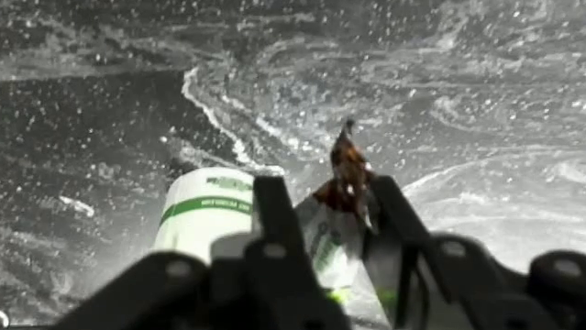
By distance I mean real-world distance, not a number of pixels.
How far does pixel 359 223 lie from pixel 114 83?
200 millimetres

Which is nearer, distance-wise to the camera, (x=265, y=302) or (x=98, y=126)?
(x=265, y=302)

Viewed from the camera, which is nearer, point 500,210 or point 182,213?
point 182,213

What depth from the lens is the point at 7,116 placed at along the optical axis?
0.343m

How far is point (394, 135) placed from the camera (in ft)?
1.203

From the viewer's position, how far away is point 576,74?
1.116ft

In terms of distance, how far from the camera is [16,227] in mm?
416

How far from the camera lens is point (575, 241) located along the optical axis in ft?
1.454

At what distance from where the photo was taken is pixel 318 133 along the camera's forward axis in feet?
1.192

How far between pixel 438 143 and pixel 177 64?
0.481 feet

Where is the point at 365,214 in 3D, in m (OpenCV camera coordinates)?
(0.017, 0.012, 0.168)

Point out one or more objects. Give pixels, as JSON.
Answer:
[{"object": "brown-tipped sweet", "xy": [349, 168]}]

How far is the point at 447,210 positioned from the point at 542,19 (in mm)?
138

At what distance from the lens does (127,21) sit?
303 millimetres

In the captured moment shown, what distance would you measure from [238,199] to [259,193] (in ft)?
0.698

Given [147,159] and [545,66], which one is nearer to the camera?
[545,66]

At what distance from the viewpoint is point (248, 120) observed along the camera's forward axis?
1.161 ft

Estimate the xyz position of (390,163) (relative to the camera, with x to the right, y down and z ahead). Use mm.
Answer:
(52, -1, 383)
